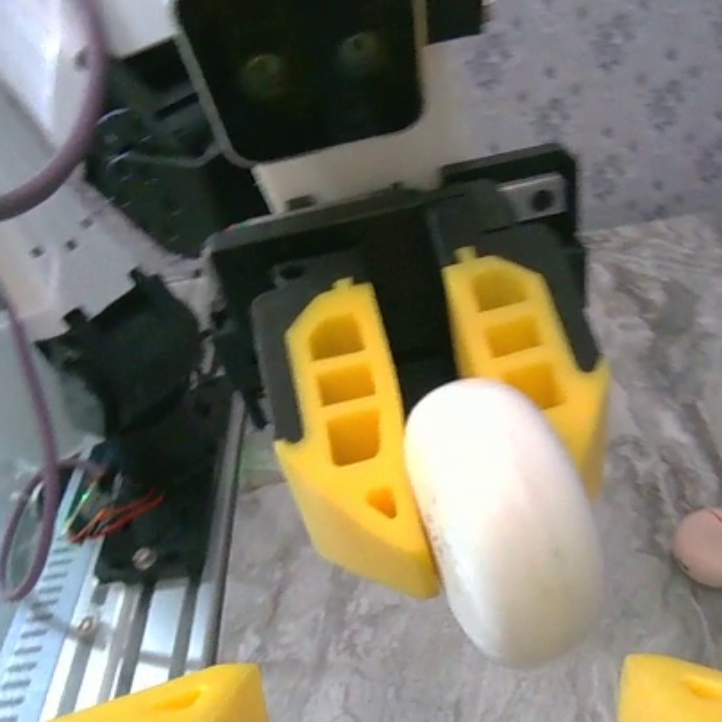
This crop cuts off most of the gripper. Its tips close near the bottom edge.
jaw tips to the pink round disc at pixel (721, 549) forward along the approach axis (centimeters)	25
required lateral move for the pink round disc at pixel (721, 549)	right
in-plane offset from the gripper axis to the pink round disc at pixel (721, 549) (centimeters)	16 to the right, 15 down
